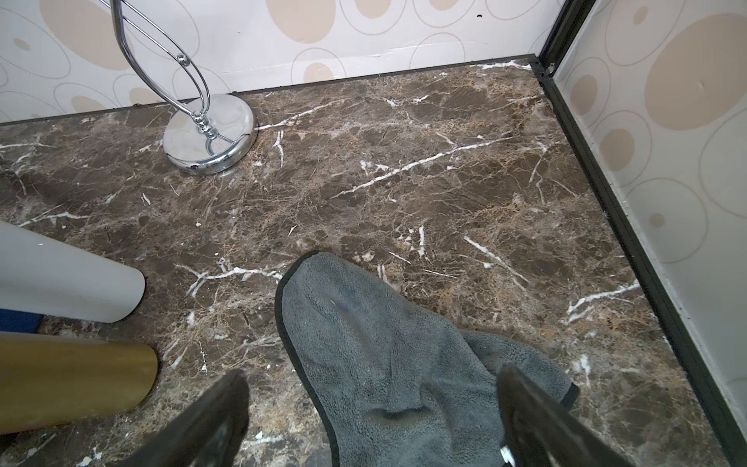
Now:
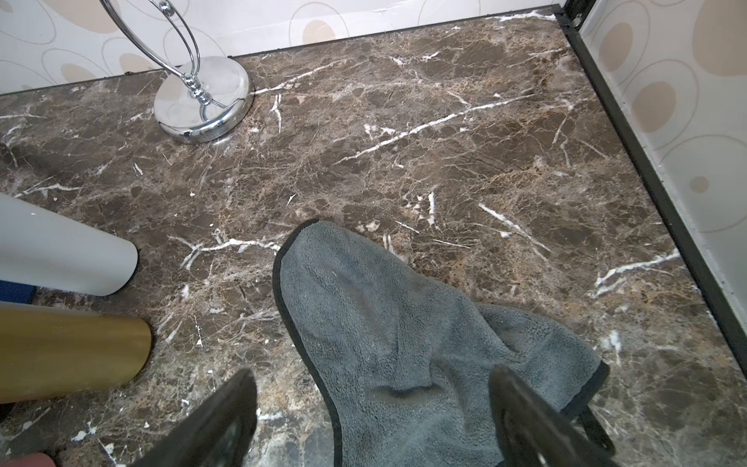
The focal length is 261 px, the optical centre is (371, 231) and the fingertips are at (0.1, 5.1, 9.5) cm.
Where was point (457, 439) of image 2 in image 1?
[445, 458]
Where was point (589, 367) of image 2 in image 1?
[561, 389]
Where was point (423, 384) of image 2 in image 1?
[414, 406]
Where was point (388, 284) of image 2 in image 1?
[382, 312]
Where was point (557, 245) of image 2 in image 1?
[533, 276]
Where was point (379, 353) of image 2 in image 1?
[374, 377]
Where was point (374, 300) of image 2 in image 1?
[370, 327]
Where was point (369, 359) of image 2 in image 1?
[365, 384]
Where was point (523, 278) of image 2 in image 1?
[503, 306]
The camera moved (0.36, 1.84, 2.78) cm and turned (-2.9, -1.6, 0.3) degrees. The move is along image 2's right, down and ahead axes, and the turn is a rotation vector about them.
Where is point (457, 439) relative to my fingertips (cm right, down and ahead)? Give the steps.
Same point in image 1: (445, 458)
Lens distortion: small
Corrected for the turn = (445, 458) rotated by (2.9, 1.6, -0.3) degrees = (451, 437)
Shift in x = 451 - 457 = -6 px, too small to triangulate
Depth: about 21.1 cm
Right of the camera: about 7.0 cm
Down from the camera: about 15.7 cm
From the fingertips = (right, down, depth) - fingertips = (7.0, 15.7, 21.1) - (0.1, 5.1, 9.5) = (6.9, 10.6, 11.6) cm
Would closing now pinch that exact spot? no
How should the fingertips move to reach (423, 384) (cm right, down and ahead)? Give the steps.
Same point in image 1: (414, 406)
Lens distortion: small
Corrected for the turn = (414, 406) rotated by (2.9, 1.6, -0.3) degrees = (421, 388)
Shift in y = 388 - 384 = 4 px, too small to triangulate
Depth: about 22.2 cm
Right of the camera: about 4.4 cm
Down from the camera: about 12.1 cm
From the fingertips = (right, down, depth) - fingertips = (4.4, 12.1, 22.2) - (0.1, 5.1, 9.5) = (4.3, 7.0, 12.7) cm
Would closing now pinch that exact spot? no
